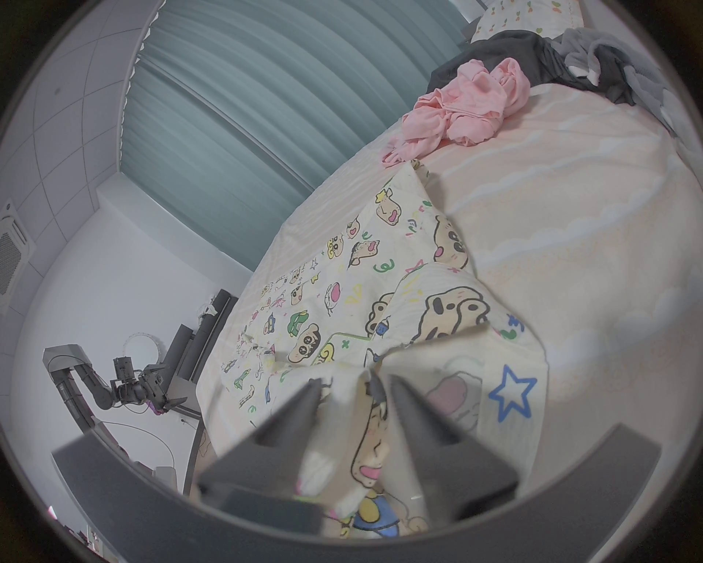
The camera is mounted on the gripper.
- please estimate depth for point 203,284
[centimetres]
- Roughly 204.9 cm
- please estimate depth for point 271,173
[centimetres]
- Roughly 141.8 cm
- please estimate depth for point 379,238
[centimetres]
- Roughly 20.6 cm
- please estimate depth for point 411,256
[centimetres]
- Roughly 16.8 cm
